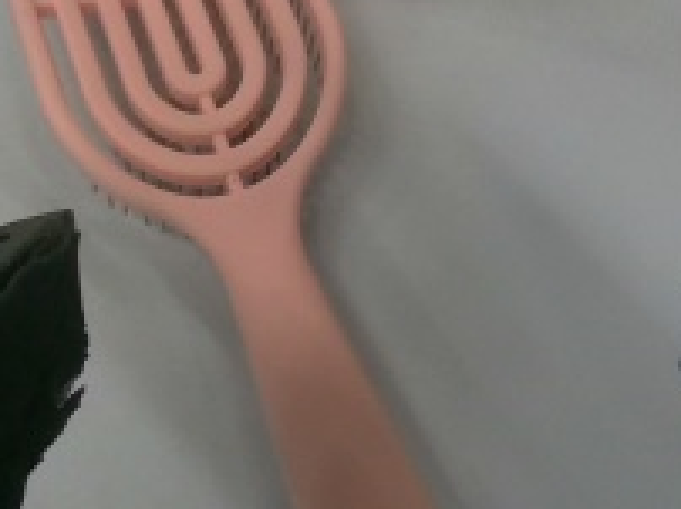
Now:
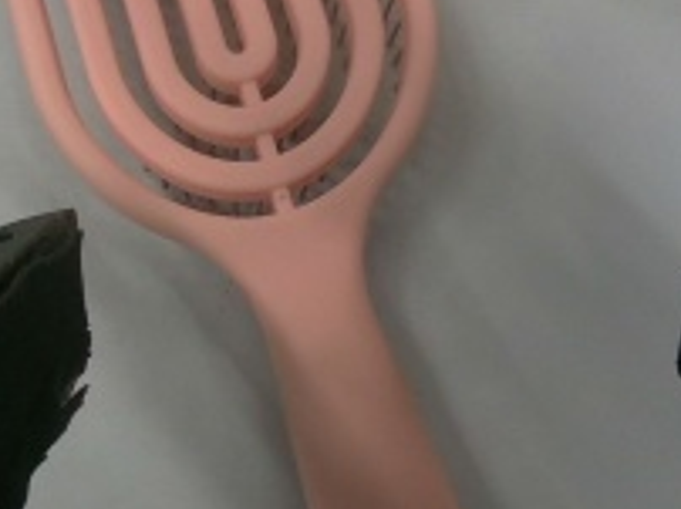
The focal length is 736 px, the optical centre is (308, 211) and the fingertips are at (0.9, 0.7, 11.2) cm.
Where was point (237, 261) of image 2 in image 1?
[204, 233]
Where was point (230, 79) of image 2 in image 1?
[191, 93]
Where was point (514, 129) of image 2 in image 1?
[421, 132]
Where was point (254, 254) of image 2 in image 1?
[216, 227]
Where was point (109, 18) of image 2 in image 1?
[98, 53]
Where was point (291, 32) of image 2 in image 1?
[237, 60]
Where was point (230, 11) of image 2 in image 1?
[190, 46]
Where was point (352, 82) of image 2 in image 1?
[283, 94]
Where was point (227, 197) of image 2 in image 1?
[192, 181]
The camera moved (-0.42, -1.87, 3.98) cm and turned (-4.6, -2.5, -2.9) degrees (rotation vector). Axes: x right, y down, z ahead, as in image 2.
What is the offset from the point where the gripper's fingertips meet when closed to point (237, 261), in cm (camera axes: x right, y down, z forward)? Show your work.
Match in image 1: (204, 233)
Lens distortion: small
Corrected for the turn = (204, 233) rotated by (4.6, 2.5, 2.9) degrees = (237, 169)
Parallax in y = 169 − 261 = -92 px
Pixels from centre = 169 − 211 = -42 px
Depth = (focal length × move down − pixels from centre × move ahead) / parallax = (736 × (-1.87) − (-42) × 3.98) / (-92) = (-1376.32 − (-167.16)) / (-92) = -1209.16 / (-92) = 13.1 cm
Right of the camera = (x − centre x) × depth / focal length = (237 − 308) × 13.1 / 736 = -1.3 cm
Down from the camera = (y − centre y) × depth / focal length = (261 − 211) × 13.1 / 736 = 0.9 cm
From the fingertips = (right, down, depth) − fingertips = (-1.3, 0.9, 13.1) − (0.9, 0.7, 11.2) = (-2.2, 0.2, 1.9) cm
If I closed now, would that point be between the fingertips? no
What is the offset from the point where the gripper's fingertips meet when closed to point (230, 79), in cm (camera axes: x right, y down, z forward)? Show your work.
Match in image 1: (191, 93)
Lens distortion: small
Corrected for the turn = (191, 93) rotated by (4.6, 2.5, 2.9) degrees = (230, 27)
Parallax in y = 27 − 79 = -52 px
Pixels from centre = 27 − 211 = -184 px
Depth = (focal length × move down − pixels from centre × move ahead) / parallax = (736 × (-1.87) − (-184) × 3.98) / (-52) = (-1376.32 − (-732.32)) / (-52) = -644 / (-52) = 12.4 cm
Right of the camera = (x − centre x) × depth / focal length = (230 − 308) × 12.4 / 736 = -1.3 cm
Down from the camera = (y − centre y) × depth / focal length = (79 − 211) × 12.4 / 736 = -2.2 cm
From the fingertips = (right, down, depth) − fingertips = (-1.3, -2.2, 12.4) − (0.9, 0.7, 11.2) = (-2.2, -2.9, 1.2) cm
If I closed now, would that point be between the fingertips? no
